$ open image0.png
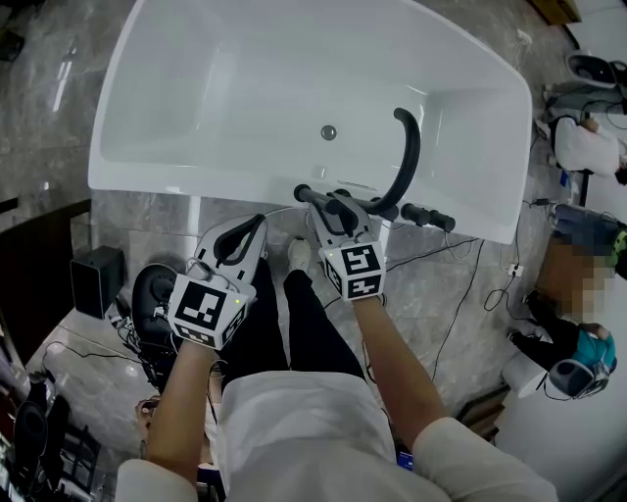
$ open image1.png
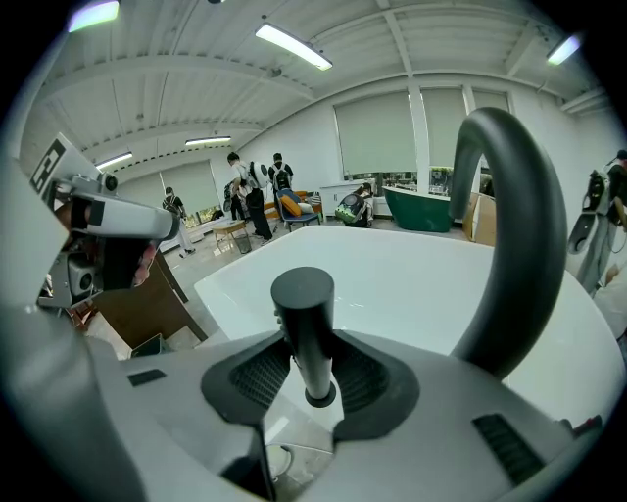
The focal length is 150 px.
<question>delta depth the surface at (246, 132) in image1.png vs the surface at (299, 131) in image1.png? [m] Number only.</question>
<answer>0.53</answer>
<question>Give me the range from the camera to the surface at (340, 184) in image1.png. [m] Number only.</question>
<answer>2.53</answer>
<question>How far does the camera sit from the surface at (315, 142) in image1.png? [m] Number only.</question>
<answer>2.85</answer>
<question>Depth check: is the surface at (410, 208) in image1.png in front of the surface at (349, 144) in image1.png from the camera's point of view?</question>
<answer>yes</answer>
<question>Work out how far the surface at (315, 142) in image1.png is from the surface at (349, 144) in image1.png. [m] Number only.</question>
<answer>0.80</answer>
